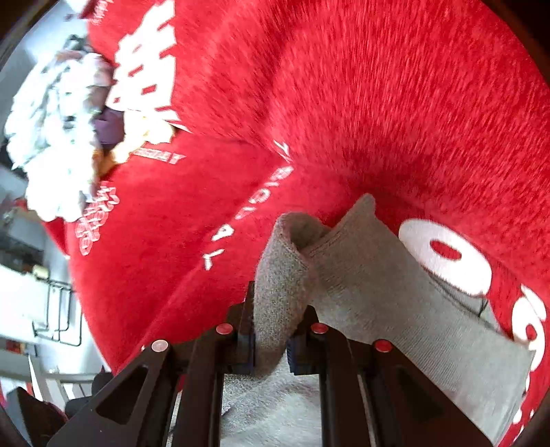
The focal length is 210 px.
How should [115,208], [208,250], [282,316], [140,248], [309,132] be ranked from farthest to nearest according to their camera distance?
[115,208], [140,248], [208,250], [309,132], [282,316]

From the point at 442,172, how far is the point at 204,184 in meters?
0.305

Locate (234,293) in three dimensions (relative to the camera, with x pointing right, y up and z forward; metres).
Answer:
(-0.037, -0.060, 0.213)

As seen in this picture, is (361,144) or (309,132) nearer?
(361,144)

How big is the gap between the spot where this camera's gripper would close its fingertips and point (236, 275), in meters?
0.100

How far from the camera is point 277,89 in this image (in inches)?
7.39

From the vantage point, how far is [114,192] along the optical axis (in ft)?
1.187

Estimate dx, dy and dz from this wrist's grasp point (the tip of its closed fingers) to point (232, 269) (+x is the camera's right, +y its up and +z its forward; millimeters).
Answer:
(-42, -1, 99)

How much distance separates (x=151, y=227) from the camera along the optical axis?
11.68 inches

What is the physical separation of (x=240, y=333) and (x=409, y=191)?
202mm

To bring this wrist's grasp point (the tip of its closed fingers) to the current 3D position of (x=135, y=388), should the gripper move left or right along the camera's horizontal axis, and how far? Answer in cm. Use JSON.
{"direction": "left", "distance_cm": 4.9}

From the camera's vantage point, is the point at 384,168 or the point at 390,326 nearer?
the point at 390,326

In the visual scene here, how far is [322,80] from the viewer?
0.463 ft

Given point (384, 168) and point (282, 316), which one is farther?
point (384, 168)

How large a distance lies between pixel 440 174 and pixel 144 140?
22.03 inches

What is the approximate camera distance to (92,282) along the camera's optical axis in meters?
0.300

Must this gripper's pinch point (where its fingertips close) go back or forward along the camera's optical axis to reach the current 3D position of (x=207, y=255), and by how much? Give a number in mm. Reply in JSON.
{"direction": "forward", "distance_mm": 122}

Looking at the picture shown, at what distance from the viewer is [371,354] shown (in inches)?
2.51

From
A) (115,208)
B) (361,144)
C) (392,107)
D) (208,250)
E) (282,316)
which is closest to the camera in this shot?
(282,316)

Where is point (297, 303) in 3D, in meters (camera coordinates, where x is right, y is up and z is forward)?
(0.012, -0.030, 0.091)

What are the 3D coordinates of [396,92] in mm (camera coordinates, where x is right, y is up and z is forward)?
(89, 101, 104)

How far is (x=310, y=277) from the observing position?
101 millimetres

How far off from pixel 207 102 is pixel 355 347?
0.319 metres

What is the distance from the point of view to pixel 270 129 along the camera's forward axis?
9.96 inches

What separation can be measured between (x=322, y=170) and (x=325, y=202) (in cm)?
4.9

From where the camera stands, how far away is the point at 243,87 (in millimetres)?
204

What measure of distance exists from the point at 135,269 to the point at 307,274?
0.288 metres
